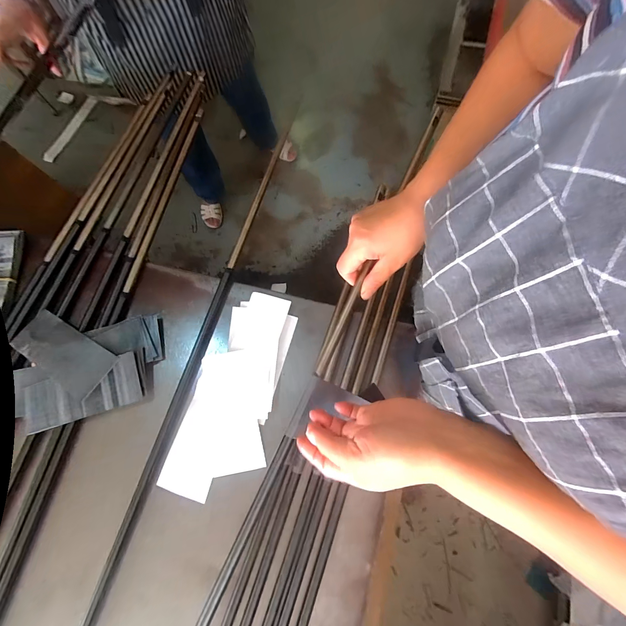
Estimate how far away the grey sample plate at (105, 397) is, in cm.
42.6
